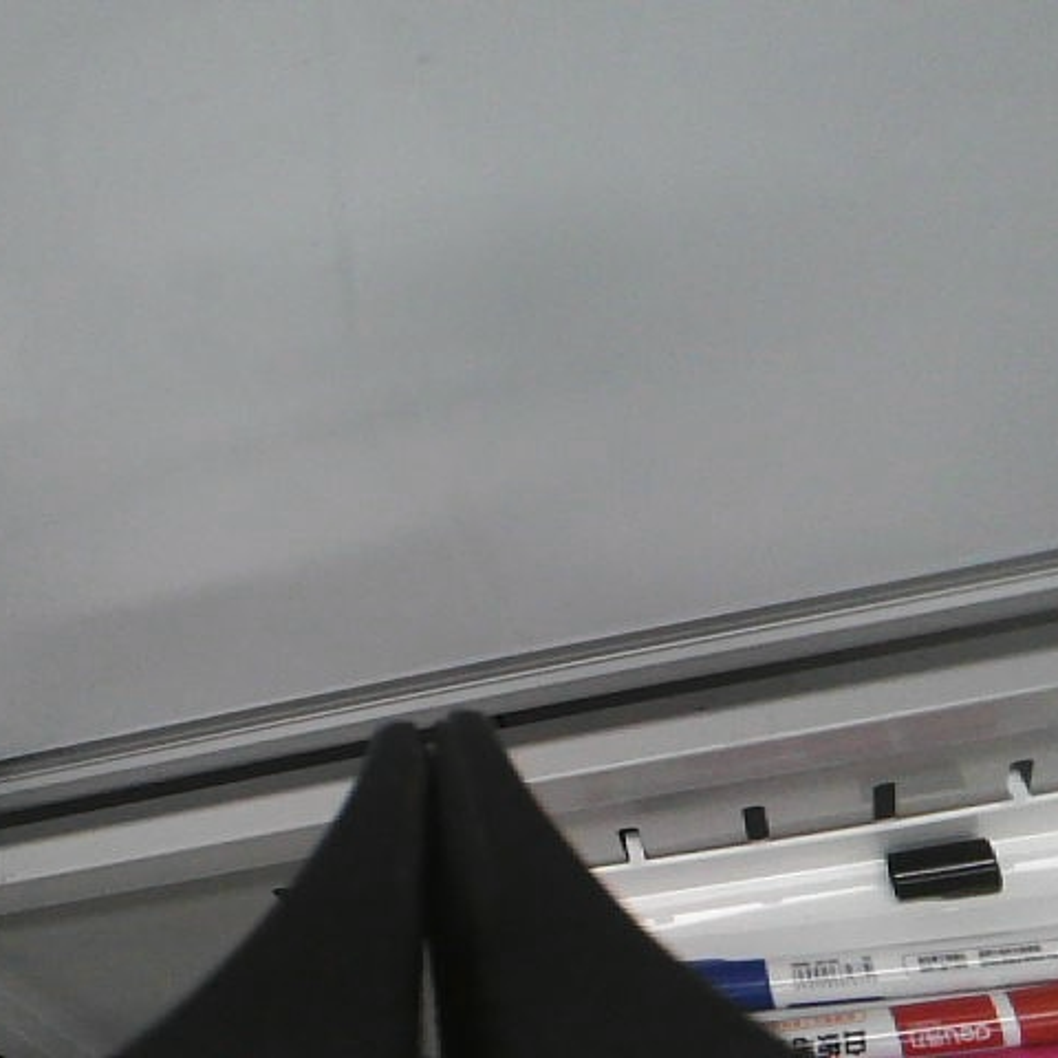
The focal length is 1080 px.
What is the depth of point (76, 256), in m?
0.195
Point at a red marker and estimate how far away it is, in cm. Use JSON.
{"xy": [984, 1019], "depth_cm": 30.6}
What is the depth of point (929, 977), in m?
0.319
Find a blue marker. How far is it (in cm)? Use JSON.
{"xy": [915, 968], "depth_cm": 32.1}
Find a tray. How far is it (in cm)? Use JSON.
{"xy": [783, 882], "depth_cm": 35.1}
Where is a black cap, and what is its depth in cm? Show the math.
Position in the image: (942, 869)
Edge pixels: (892, 879), (996, 863)
Apparent span = √((996 - 892)² + (879 - 863)²) = 105 px
Real span ≈ 3.1 cm
Depth = focal length × real span / apparent span = 1080 × 3.1 / 105 = 31.9 cm
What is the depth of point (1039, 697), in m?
0.290
